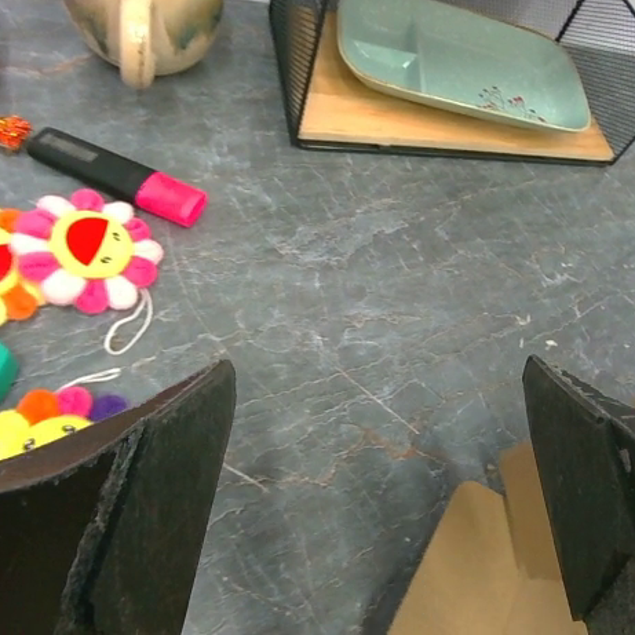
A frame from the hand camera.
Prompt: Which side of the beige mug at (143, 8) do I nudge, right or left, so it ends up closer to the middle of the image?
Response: Left

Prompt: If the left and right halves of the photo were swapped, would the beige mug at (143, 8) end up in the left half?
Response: No

